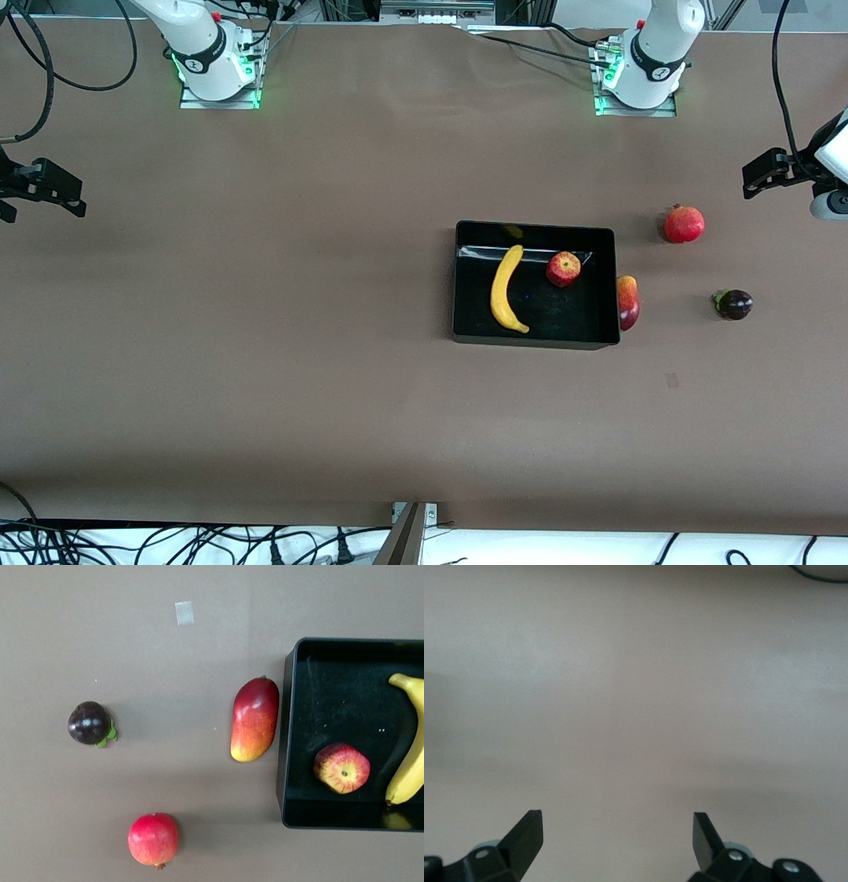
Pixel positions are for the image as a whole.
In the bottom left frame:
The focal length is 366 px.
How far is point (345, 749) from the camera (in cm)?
50.5
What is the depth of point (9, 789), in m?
0.59
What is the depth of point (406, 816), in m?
0.51
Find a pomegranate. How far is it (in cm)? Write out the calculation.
Pixel: (155, 839)
Edge pixels: (153, 813), (153, 866)
Size in pixels = 866 − 813 = 53 px
Actual size ≈ 7.8 cm
Distance from the camera = focal length × actual size ÷ size in pixels = 366 × 7.8 ÷ 53 = 53.9 cm
